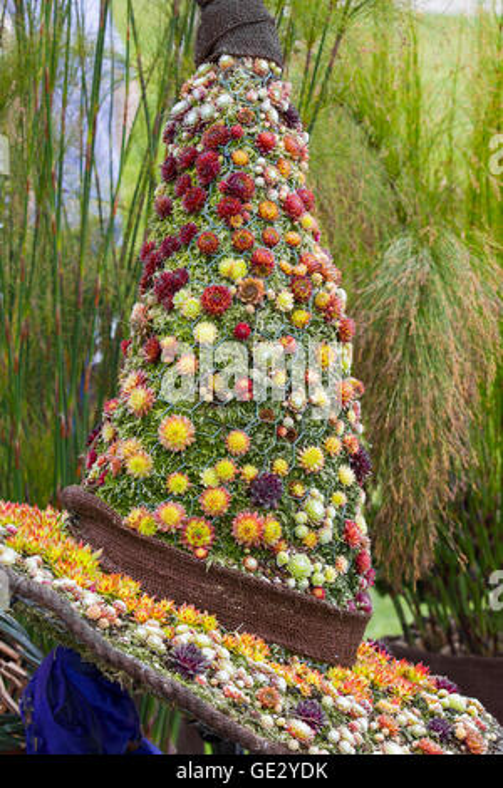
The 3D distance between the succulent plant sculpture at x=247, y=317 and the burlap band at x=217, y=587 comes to 1.1 ft.
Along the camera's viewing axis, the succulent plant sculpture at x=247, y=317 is 4.8 ft out.
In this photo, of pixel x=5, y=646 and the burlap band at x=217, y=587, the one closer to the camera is the burlap band at x=217, y=587.
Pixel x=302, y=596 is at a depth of 4.6 ft.
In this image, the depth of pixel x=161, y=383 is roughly 4.8 ft.
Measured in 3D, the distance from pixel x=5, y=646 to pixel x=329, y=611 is 1.9 ft.
